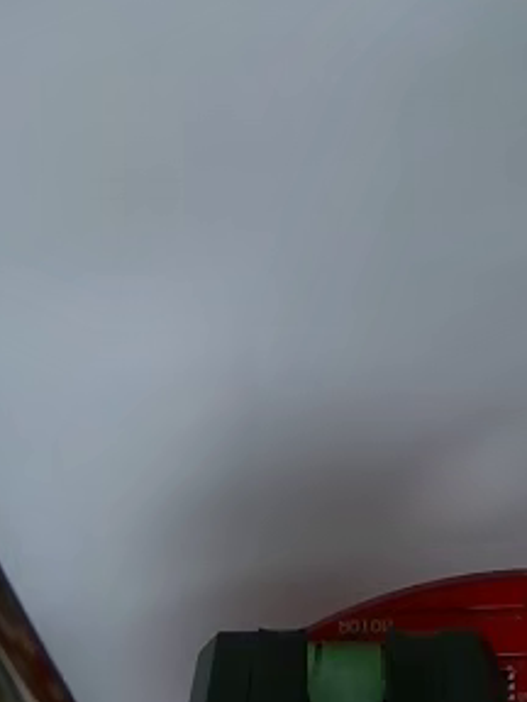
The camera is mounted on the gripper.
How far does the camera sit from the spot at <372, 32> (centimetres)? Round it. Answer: 12 centimetres
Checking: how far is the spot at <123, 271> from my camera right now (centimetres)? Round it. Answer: 13 centimetres
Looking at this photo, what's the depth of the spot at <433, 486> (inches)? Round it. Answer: 5 inches
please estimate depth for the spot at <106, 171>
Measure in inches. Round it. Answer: 5 inches
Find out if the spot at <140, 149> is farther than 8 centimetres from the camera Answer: Yes
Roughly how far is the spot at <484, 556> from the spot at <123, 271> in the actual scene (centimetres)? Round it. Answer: 7 centimetres
